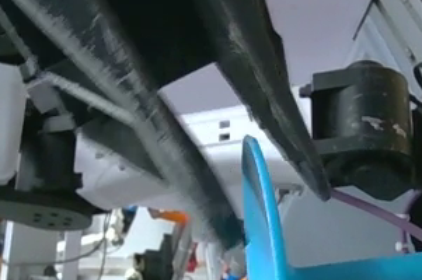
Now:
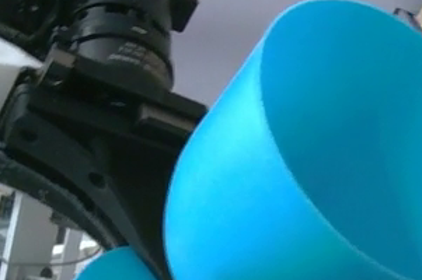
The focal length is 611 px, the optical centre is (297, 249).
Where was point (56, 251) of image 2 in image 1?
[59, 248]
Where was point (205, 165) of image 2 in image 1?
moved
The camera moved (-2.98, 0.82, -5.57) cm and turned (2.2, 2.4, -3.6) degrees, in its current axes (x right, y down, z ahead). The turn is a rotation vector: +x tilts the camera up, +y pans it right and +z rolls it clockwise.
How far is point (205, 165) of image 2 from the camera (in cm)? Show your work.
Same point in image 1: it moved, so can't triangulate
Estimated depth ≈ 14.2 cm
